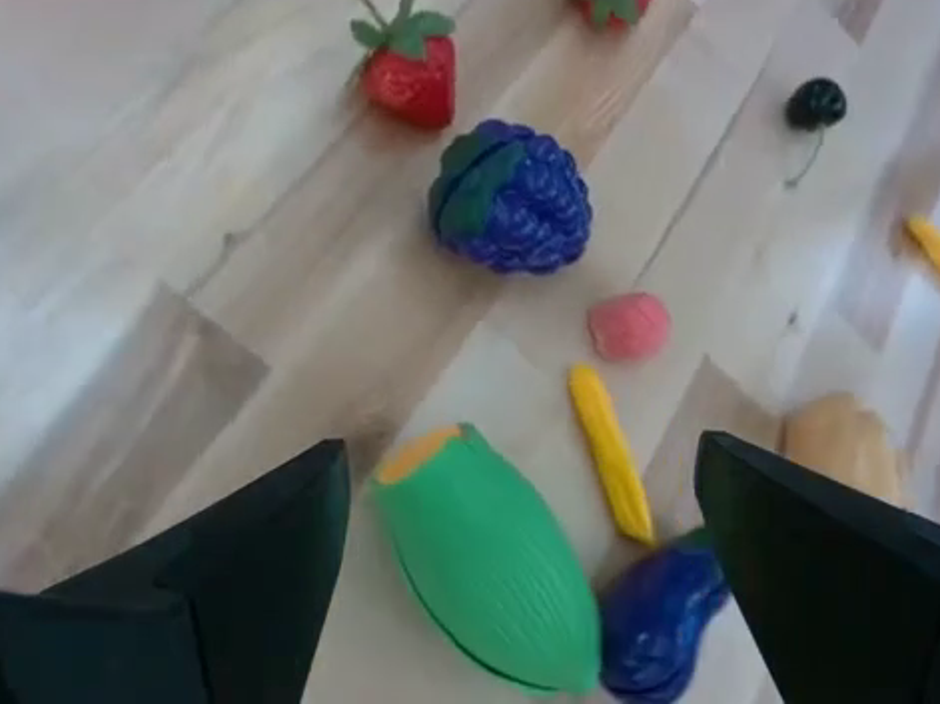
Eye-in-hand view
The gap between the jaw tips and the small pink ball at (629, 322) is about 13.8 centimeters.
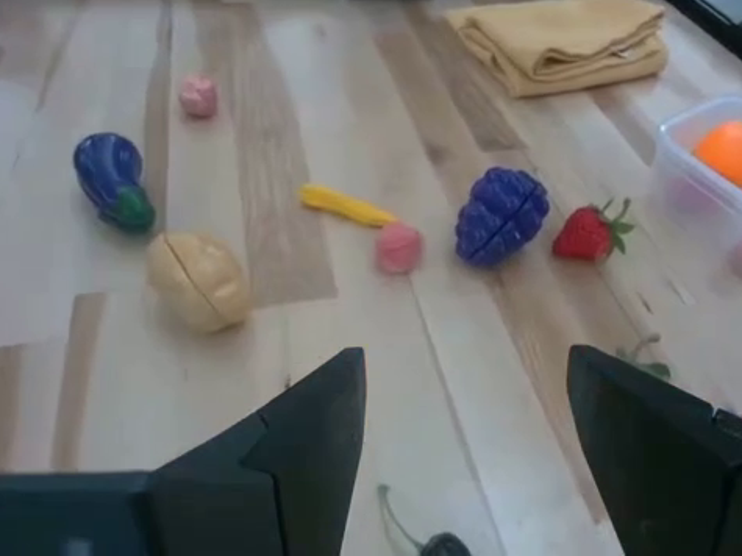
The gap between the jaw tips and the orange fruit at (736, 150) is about 34.6 centimeters.
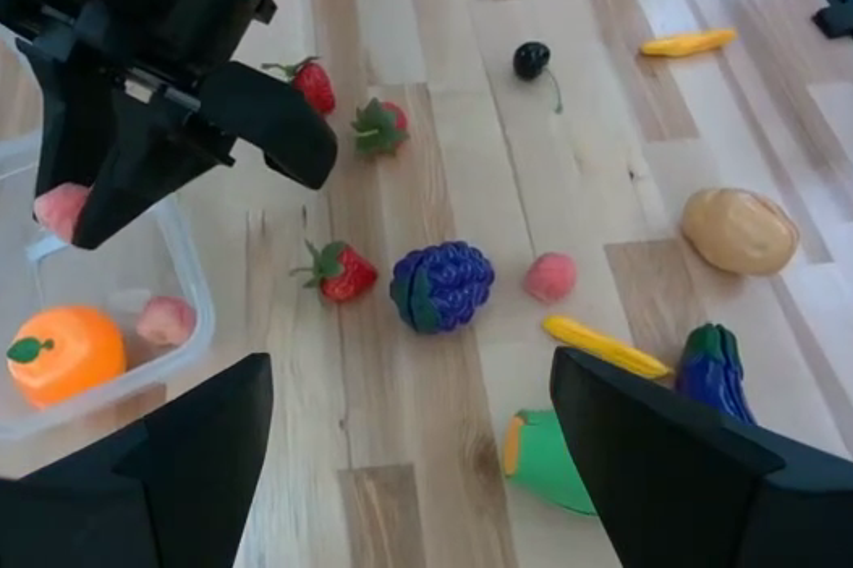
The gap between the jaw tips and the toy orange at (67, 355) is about 20.4 centimeters.
